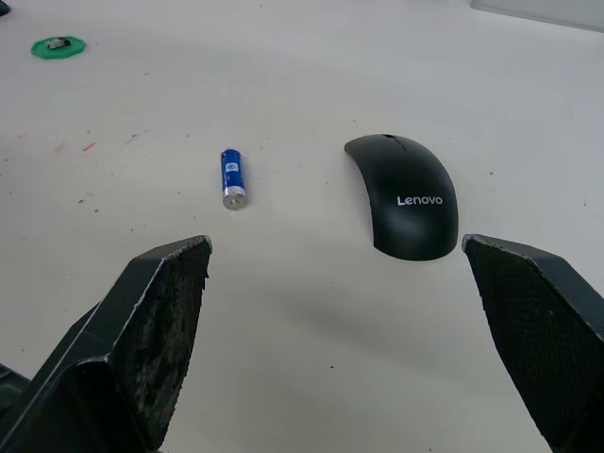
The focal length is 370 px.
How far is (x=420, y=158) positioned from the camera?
8.81 inches

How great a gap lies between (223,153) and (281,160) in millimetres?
40

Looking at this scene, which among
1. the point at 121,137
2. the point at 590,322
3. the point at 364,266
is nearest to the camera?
the point at 590,322

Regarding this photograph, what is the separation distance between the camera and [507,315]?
8.0 centimetres

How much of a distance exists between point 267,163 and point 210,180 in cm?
4.0

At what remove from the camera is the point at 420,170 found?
8.44 inches

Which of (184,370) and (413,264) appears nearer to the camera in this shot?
(184,370)

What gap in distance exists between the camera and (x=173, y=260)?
7.5 centimetres

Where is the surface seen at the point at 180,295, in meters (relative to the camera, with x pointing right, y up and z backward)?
(-0.025, -0.016, -0.077)

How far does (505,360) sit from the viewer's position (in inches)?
3.22

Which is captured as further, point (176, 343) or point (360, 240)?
point (360, 240)

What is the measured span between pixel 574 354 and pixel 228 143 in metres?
0.24

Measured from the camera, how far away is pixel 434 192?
0.21 m

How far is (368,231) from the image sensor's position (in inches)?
8.45

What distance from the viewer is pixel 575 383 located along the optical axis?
61 millimetres

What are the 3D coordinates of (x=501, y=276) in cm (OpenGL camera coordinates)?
(4.6, -1.2, -8.3)

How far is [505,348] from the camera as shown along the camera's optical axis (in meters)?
0.08

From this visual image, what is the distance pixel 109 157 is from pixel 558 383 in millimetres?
269

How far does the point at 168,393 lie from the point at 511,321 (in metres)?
0.07

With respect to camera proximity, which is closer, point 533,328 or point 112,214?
point 533,328

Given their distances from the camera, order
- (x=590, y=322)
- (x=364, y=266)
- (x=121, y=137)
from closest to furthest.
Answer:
(x=590, y=322)
(x=364, y=266)
(x=121, y=137)

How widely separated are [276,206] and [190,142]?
0.09 metres

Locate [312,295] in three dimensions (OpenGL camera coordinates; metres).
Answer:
(0.006, -0.036, -0.181)
